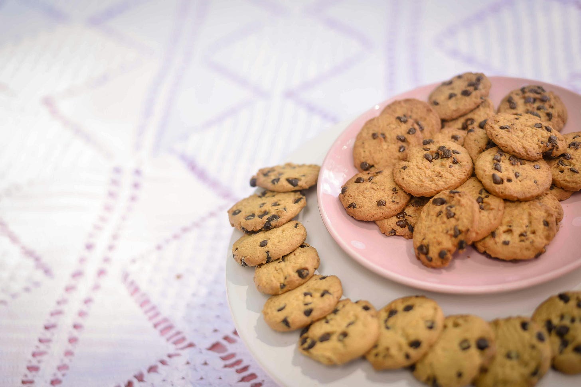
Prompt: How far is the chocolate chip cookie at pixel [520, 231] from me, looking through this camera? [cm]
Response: Approx. 43 centimeters

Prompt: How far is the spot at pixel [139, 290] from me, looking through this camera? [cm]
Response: Approx. 62 centimeters

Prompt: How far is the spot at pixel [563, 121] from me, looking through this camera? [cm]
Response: Approx. 50 centimeters

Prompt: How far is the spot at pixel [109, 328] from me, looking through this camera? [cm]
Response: Approx. 59 centimeters

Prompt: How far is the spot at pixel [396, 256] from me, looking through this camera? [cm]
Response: Approx. 45 centimeters

